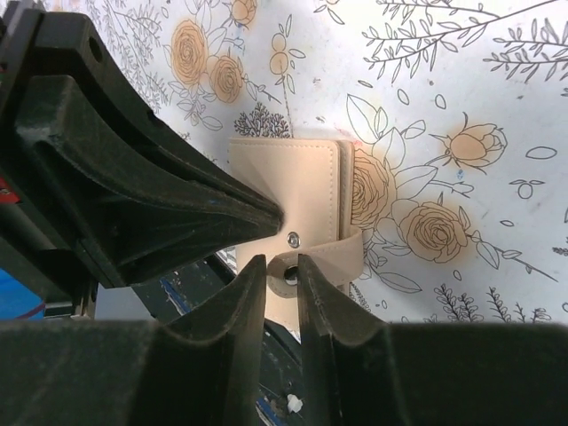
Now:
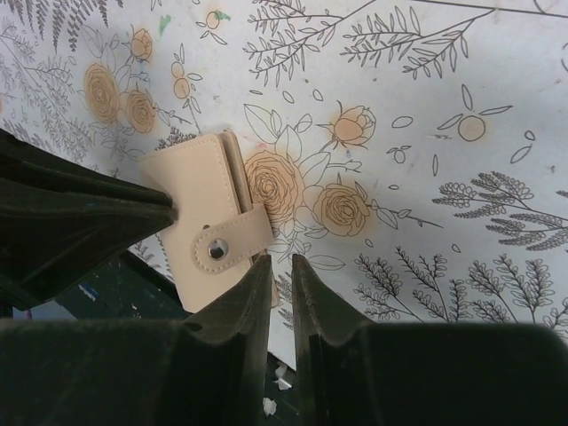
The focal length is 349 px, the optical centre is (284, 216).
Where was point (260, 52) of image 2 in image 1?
[382, 40]
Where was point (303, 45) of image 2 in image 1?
[439, 41]
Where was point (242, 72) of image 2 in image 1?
[355, 58]
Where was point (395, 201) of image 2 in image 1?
[504, 239]
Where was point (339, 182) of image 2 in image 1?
[440, 202]
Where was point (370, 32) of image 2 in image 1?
[531, 40]
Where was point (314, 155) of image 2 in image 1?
[417, 167]
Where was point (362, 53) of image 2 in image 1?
[513, 64]
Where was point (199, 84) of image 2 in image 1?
[300, 63]
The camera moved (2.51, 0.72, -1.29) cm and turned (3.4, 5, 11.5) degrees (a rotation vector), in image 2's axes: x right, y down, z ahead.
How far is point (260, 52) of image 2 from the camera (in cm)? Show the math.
Same point in image 1: (382, 40)
Lens distortion: small
Without the rotation = (382, 40) rotated by (-3.4, -5, -11.5) degrees = (315, 55)
Shift in x = 315 - 260 = 55 px
Pixels from centre = 315 - 284 = 31 px
Depth = (focal length * move right - pixels from centre * move ahead) / shift = (349 * 2.51 - 31 * (-1.29)) / 55 = (875.99 - (-39.99)) / 55 = 915.98 / 55 = 16.7 cm
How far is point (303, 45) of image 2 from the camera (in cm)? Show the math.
Same point in image 1: (439, 41)
Lens distortion: small
Without the rotation = (439, 41) rotated by (-3.4, -5, -11.5) degrees = (367, 48)
Shift in x = 367 - 303 = 64 px
Pixels from centre = 367 - 284 = 83 px
Depth = (focal length * move right - pixels from centre * move ahead) / shift = (349 * 2.51 - 83 * (-1.29)) / 64 = (875.99 - (-107.07)) / 64 = 983.06 / 64 = 15.4 cm
